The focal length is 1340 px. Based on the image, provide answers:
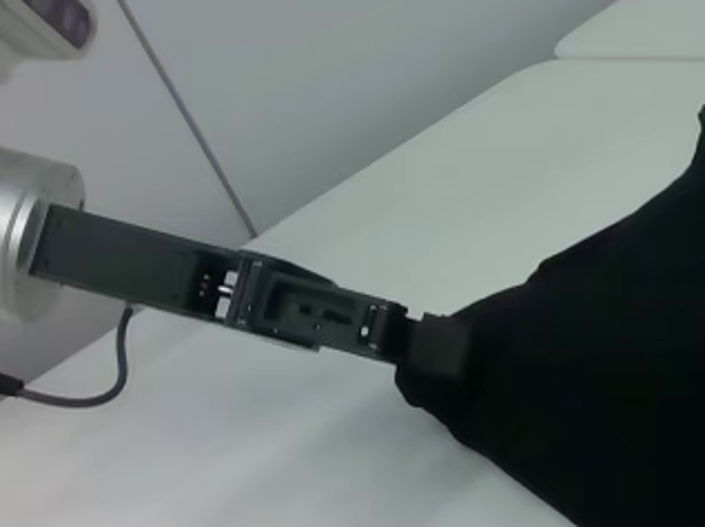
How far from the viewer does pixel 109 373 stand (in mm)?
722

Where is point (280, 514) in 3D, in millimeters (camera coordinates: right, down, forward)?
(-26, 91, 496)

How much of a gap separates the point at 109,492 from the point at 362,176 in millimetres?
290

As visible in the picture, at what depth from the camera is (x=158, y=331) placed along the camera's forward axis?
2.434 ft

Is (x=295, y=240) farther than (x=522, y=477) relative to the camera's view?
Yes

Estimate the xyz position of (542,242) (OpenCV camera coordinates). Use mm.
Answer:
(85, -9, 596)

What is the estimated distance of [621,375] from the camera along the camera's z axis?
1.471 ft

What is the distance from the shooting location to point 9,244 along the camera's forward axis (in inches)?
15.61

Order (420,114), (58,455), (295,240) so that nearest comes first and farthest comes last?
(58,455), (295,240), (420,114)

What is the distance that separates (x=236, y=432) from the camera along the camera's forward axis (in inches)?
22.74

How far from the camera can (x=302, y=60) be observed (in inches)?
33.60

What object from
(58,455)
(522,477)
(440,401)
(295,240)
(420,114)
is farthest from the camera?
(420,114)

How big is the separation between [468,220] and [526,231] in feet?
0.180

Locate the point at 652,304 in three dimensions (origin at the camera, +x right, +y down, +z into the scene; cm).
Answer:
(10.8, 1.5, 47.6)

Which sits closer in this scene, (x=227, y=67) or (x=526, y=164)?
(x=526, y=164)

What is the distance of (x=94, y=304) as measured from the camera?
83.5cm

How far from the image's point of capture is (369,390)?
551 millimetres

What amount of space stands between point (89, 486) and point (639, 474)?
0.949ft

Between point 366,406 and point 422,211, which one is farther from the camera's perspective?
point 422,211

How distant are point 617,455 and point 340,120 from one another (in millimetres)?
492

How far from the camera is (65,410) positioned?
0.703m

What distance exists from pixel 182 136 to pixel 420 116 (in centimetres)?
15.9

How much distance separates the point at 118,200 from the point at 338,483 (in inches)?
15.22
